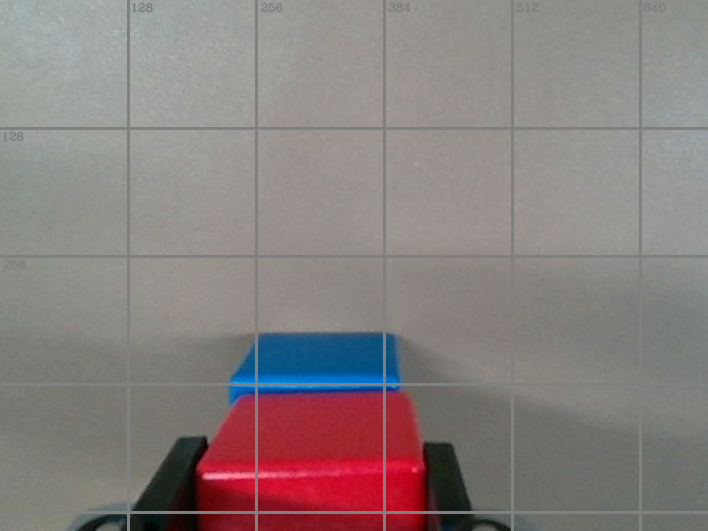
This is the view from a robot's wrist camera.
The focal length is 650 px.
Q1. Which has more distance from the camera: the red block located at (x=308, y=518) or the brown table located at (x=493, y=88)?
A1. brown table

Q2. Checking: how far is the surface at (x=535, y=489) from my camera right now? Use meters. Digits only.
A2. 0.243

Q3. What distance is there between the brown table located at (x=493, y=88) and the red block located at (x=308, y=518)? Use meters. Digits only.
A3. 0.151

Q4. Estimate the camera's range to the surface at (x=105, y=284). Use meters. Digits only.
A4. 0.235

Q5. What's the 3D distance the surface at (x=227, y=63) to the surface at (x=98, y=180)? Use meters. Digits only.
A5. 0.062

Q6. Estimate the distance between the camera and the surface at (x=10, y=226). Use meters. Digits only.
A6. 0.233

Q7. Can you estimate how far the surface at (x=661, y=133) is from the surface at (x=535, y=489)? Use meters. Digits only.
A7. 0.137

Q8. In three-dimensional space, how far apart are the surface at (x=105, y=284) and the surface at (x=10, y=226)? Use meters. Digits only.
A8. 0.039

